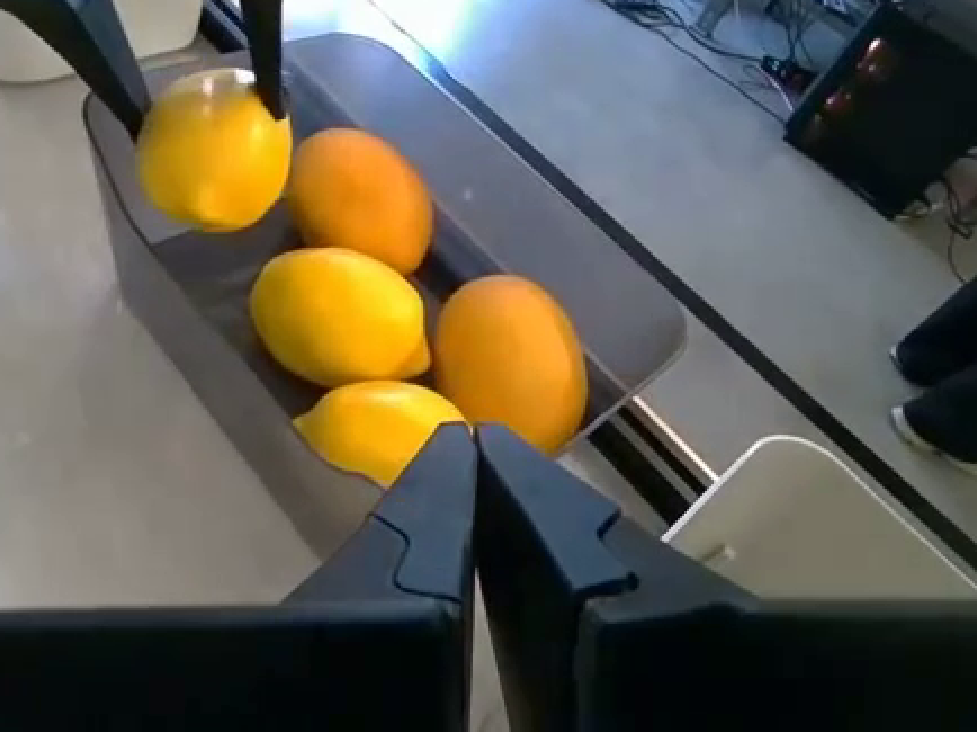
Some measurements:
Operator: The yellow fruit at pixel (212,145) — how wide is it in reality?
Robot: roughly 5.0 centimeters
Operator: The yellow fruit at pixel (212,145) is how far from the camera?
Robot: roughly 24.0 centimeters
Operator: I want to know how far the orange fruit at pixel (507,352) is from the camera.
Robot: roughly 26.2 centimeters
